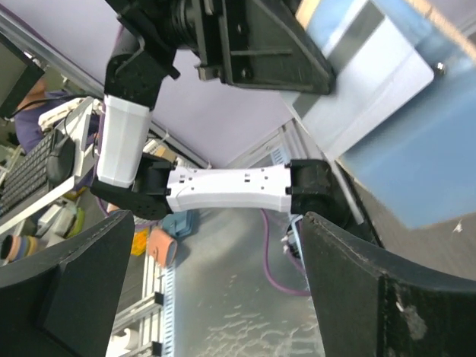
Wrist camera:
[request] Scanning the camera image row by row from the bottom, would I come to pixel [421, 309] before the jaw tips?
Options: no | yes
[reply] yes
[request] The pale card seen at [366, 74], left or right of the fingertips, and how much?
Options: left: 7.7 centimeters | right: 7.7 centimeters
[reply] right: 7.7 centimeters
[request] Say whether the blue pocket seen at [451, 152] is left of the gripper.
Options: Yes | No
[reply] No
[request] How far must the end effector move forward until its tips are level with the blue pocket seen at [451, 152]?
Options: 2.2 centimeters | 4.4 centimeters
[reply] 2.2 centimeters
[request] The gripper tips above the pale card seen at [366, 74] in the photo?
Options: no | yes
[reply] no
